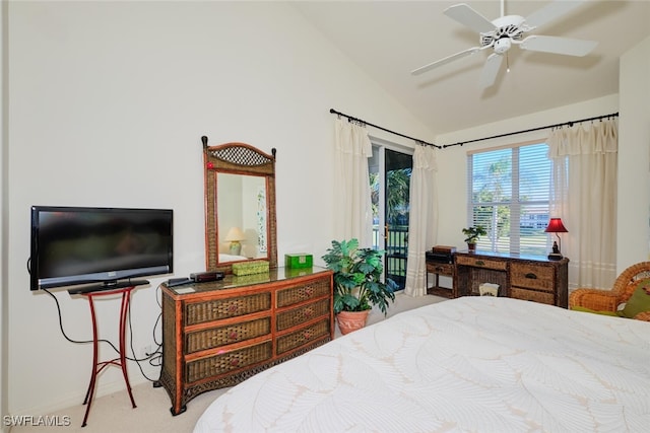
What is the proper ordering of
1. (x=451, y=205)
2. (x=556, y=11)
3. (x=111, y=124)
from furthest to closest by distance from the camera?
1. (x=451, y=205)
2. (x=111, y=124)
3. (x=556, y=11)

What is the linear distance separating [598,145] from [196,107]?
431 cm

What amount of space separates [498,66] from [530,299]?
2735 millimetres

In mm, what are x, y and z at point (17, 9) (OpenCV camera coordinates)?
(-1846, -1245, 1717)

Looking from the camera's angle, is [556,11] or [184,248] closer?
[556,11]

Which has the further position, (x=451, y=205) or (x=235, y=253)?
(x=451, y=205)

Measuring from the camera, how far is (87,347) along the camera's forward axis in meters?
1.93

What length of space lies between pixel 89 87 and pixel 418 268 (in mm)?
4176

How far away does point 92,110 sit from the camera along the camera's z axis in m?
1.92

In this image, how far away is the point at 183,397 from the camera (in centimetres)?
180

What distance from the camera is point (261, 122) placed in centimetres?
276

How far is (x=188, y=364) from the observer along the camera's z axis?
183 cm

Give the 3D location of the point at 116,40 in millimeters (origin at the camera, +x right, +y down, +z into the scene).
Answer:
(-1466, -1242, 2008)

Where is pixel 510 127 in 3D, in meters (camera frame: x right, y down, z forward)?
(2.64, -1.28, 4.08)

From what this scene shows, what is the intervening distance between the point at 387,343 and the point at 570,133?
12.7 feet

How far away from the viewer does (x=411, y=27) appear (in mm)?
2918

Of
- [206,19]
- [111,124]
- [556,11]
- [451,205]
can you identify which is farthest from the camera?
[451,205]

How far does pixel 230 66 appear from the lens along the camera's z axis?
101 inches

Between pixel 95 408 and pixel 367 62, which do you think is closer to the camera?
pixel 95 408

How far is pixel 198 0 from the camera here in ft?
7.77

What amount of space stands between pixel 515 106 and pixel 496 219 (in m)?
1.57

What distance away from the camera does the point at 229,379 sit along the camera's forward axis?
77.7 inches

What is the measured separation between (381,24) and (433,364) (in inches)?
126
